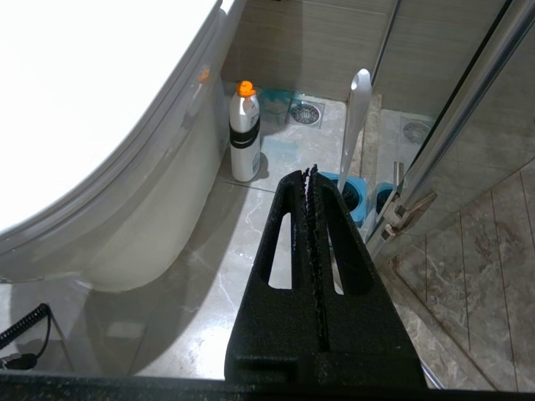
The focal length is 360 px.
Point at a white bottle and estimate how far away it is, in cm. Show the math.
Pixel: (244, 112)
Endpoints: (230, 131), (259, 130)
Size in pixels = √((259 − 230)² + (131 − 130)²) = 29 px
Physical size ≈ 5.6 cm
Distance from the camera = focal length × physical size ÷ size in pixels = 360 × 5.6 ÷ 29 = 69.5 cm
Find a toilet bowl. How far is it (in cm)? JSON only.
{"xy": [71, 120], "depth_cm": 37.9}
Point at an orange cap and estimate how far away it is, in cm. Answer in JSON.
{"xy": [244, 87], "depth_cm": 63.2}
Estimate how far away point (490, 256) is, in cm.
72.5
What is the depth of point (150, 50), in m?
0.44
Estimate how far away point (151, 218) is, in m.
0.60
